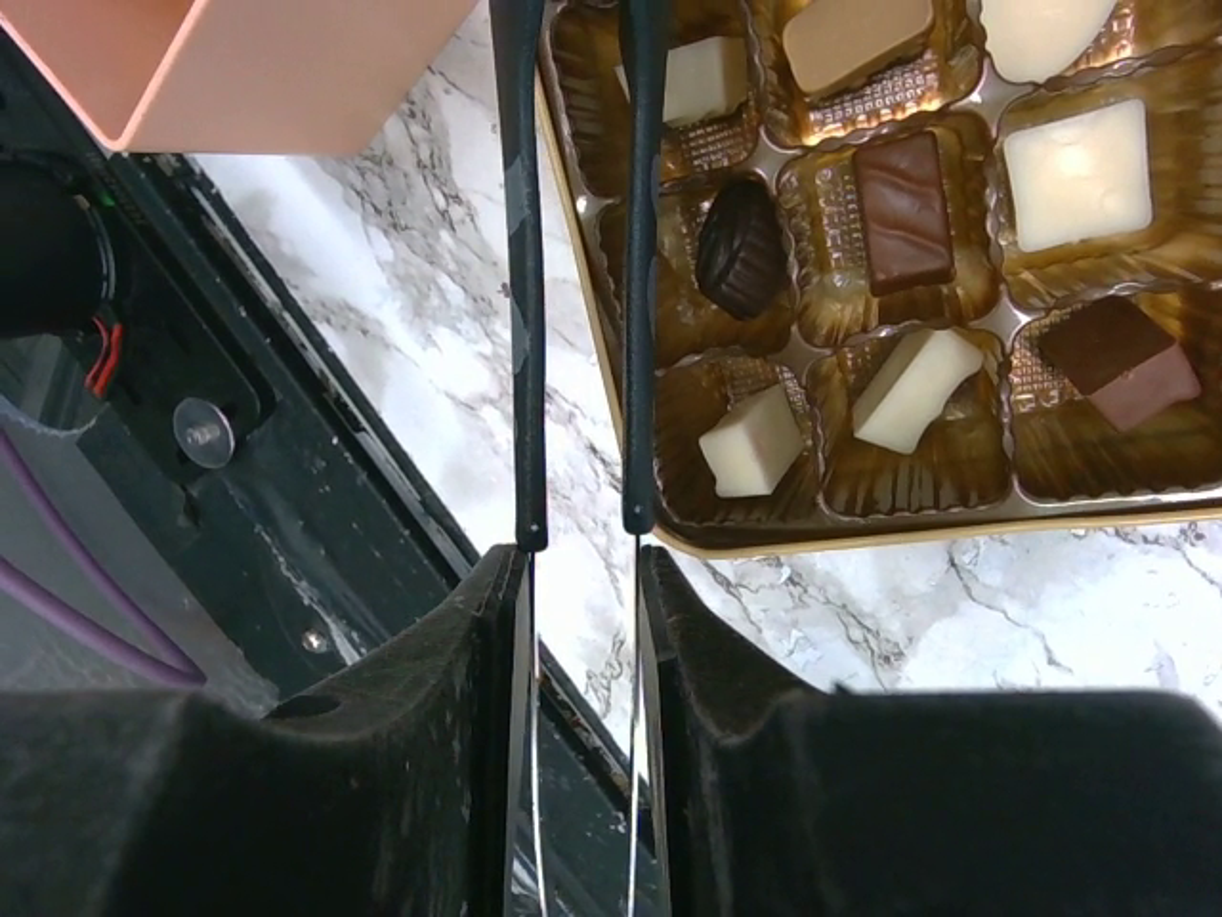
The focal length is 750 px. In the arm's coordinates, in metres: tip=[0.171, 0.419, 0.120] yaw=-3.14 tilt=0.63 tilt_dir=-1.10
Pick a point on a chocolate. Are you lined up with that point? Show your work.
Chocolate: at (1110, 348)
Spot straight below the gripper: (662, 473)
Error right in the picture ≈ 0.102 m
Error up in the picture ≈ 0.036 m
Picture right, in the arm's axes = (cos(yaw), sin(yaw)) = (cos(-3.14), sin(-3.14)) = (-1.000, -0.002)
Picture up, in the arm's axes = (-sin(yaw), cos(yaw)) = (0.002, -1.000)
Move = error right × picture right + error up × picture up = 0.102 × (-1.000, -0.002) + 0.036 × (0.002, -1.000) = (-0.102, -0.036) m
Goal = tip + move = (0.171, 0.419) + (-0.102, -0.036) = (0.069, 0.383) m
Length of the move = √((-0.102)² + (-0.036)²) = 0.108 m
Lined up (within 0.02 m)? 0.108 ≥ 0.02, so no
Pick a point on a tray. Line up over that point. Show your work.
Tray: at (1020, 457)
Spot straight below the gripper: (662, 473)
Error right in the picture ≈ 0.087 m
Error up in the picture ≈ 0.009 m
Picture right, in the arm's axes = (cos(yaw), sin(yaw)) = (cos(-3.14), sin(-3.14)) = (-1.000, -0.002)
Picture up, in the arm's axes = (-sin(yaw), cos(yaw)) = (0.002, -1.000)
Move = error right × picture right + error up × picture up = 0.087 × (-1.000, -0.002) + 0.009 × (0.002, -1.000) = (-0.087, -0.009) m
Goal = tip + move = (0.171, 0.419) + (-0.087, -0.009) = (0.084, 0.410) m
Length of the move = √((-0.087)² + (-0.009)²) = 0.087 m
Lined up already (within 0.02 m)? 0.087 ≥ 0.02, so no
